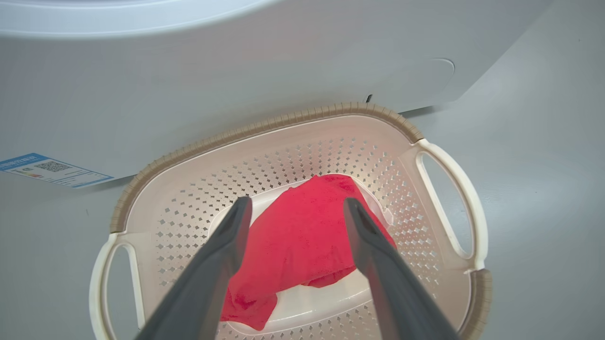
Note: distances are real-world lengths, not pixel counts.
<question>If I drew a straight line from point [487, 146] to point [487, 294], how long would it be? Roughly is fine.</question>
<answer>The distance of point [487, 146] from point [487, 294] is about 33 centimeters.</answer>
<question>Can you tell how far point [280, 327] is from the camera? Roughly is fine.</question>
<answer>The range from the camera to point [280, 327] is 27 centimeters.</answer>
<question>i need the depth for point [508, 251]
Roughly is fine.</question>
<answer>The estimated depth of point [508, 251] from the camera is 35 centimeters.</answer>
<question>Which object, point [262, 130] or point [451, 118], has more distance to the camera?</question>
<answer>As for point [262, 130] and point [451, 118], the farther away is point [451, 118].</answer>
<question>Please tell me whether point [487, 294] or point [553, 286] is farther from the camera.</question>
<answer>Ranking point [487, 294] and point [553, 286] by depth, the farther comes out as point [553, 286].</answer>
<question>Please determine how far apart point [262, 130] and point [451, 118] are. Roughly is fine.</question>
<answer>Point [262, 130] and point [451, 118] are 36 centimeters apart.</answer>
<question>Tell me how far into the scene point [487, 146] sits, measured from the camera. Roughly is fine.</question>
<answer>The distance from the camera to point [487, 146] is 39 centimeters.</answer>
